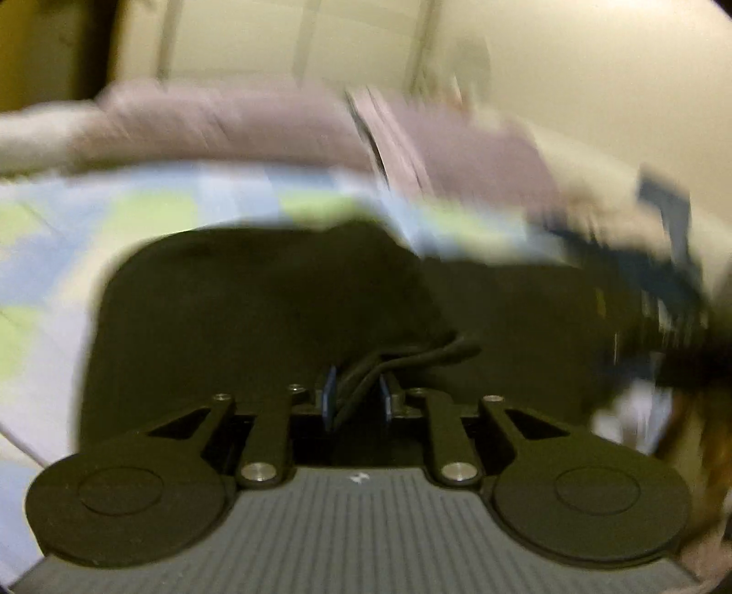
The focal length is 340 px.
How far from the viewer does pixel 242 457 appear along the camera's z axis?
63 millimetres

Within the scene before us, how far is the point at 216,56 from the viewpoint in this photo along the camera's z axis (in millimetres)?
1566

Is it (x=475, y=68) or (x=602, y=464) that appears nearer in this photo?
(x=602, y=464)

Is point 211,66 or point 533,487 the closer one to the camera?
point 533,487

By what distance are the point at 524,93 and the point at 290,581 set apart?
2.049 metres

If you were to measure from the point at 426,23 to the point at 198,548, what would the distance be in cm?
271.0

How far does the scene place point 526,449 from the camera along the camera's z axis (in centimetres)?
6.2

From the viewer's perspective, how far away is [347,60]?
1857mm

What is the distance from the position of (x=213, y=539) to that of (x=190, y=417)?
0.046 m

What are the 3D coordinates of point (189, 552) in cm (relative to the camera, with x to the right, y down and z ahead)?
(-2.6, 4.0, 3.6)

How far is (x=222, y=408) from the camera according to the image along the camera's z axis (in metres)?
0.084

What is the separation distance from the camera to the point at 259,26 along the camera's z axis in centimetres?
155.4

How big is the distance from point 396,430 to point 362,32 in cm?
243.2

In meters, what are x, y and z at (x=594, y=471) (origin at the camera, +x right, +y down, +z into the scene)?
(0.048, 0.036, 0.050)

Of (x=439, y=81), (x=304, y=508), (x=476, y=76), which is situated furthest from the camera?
(x=439, y=81)

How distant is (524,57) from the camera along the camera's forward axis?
1428 millimetres

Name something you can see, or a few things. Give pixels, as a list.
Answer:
- leg (256, 311)

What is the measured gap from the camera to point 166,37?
4.465ft
